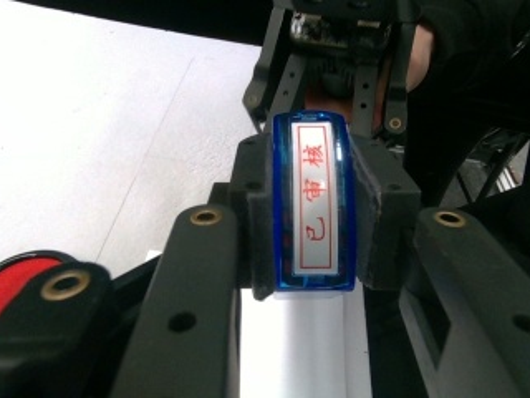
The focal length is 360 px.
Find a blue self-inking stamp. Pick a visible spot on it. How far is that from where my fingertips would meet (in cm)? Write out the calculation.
Where the fingertips would meet: pixel (299, 183), depth ≈ 10.8 cm
Blue self-inking stamp: pixel (313, 169), depth ≈ 8.5 cm
Forward = object depth - fingertip depth = 8.5 - 10.8 = -2.3 cm
Right of the fingertips ≈ 0.3 cm
Down from the fingertips ≈ -0.2 cm
Distance = sqrt(forward^2 + right^2 + down^2) = sqrt((-2.3)^2 + 0.3^2 + (-0.2)^2) = 2.3 cm
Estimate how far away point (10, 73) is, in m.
0.378
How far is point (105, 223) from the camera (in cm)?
28.0
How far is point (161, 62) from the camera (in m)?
0.438
